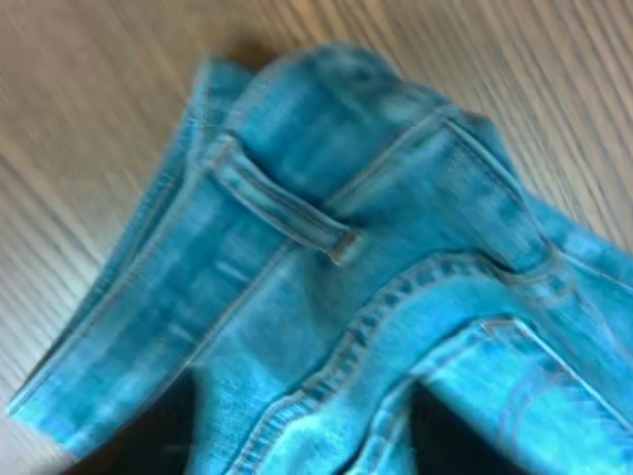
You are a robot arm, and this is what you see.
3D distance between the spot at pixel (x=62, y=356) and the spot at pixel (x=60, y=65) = 13.8 centimetres
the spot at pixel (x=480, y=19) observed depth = 18.3 centimetres
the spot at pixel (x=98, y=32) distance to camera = 18.0 centimetres
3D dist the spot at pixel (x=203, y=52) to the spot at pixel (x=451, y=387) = 18.2 centimetres
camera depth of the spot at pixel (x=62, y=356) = 20.9 centimetres
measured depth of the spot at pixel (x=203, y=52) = 18.3 centimetres
